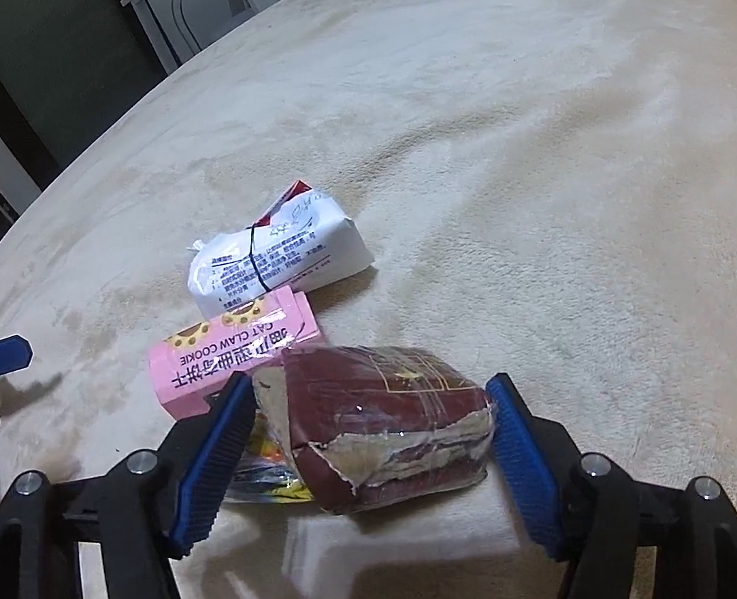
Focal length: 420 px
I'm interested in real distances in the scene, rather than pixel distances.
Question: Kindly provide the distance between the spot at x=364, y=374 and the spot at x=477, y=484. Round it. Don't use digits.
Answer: Five centimetres

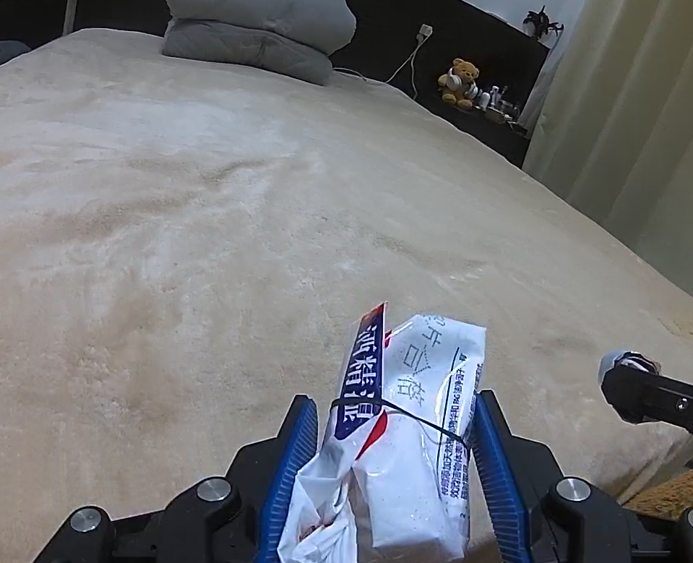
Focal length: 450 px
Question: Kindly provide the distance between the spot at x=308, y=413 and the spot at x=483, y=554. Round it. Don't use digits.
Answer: Twenty-four centimetres

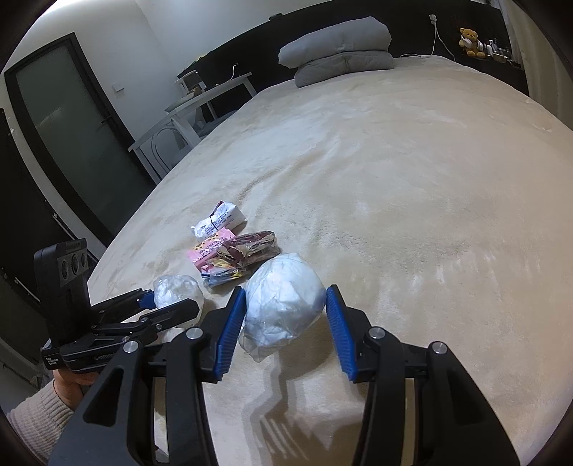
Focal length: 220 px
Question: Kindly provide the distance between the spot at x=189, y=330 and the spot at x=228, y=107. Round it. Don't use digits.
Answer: Two hundred twelve centimetres

